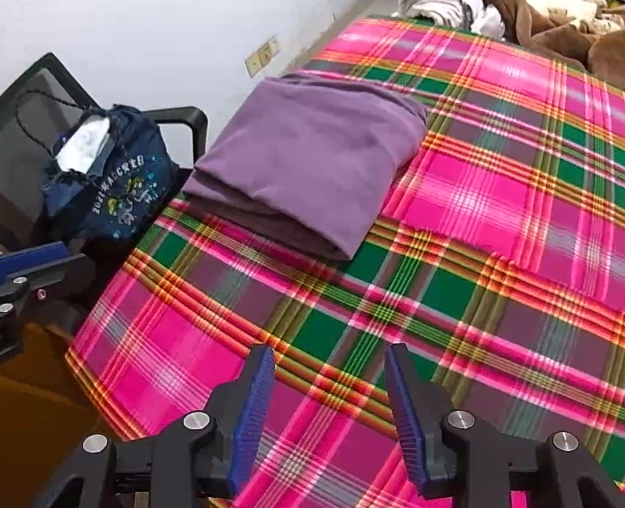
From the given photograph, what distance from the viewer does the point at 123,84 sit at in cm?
89.0

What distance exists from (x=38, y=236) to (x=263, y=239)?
702 millimetres

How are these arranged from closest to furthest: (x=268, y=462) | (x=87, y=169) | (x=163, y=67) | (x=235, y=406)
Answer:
(x=235, y=406) → (x=268, y=462) → (x=87, y=169) → (x=163, y=67)

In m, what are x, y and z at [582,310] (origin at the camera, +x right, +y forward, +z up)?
(0.233, 0.236, -0.048)

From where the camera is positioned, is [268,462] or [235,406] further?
[268,462]

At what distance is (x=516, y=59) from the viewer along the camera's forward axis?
423 millimetres

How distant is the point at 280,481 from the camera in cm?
23.0

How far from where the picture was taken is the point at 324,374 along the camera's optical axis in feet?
0.879

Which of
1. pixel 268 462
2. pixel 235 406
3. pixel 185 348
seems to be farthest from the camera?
pixel 185 348

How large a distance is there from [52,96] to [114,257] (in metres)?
0.457

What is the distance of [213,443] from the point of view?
7.2 cm

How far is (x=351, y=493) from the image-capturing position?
0.706 feet

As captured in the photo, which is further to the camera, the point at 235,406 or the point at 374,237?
the point at 374,237

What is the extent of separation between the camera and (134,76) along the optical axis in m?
0.915

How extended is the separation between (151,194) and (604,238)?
0.862m

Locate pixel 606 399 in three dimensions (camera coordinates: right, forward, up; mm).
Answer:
(239, 194, -119)

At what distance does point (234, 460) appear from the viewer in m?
0.069

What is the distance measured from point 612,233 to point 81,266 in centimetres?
43.9

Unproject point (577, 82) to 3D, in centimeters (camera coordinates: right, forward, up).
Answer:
(40.2, 38.0, 27.0)

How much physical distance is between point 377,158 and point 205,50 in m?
1.152

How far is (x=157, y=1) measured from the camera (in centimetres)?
84.8

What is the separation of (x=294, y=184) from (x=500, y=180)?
20.9cm

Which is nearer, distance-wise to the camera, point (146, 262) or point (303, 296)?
point (303, 296)
